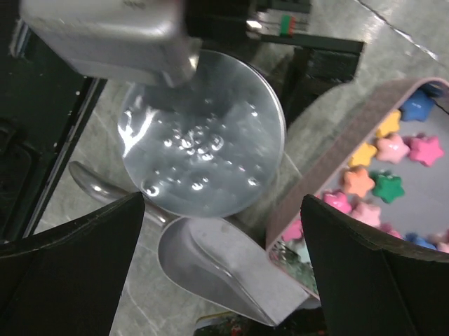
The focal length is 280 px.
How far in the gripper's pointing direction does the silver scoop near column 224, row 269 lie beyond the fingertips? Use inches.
0.7

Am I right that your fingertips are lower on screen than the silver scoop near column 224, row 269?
no

